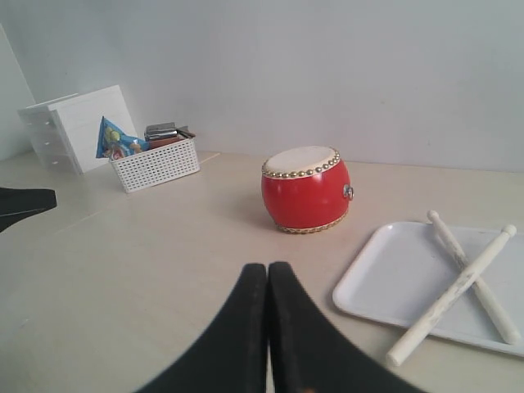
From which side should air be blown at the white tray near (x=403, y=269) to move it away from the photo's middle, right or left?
left
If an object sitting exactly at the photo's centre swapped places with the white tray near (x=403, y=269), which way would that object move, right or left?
right
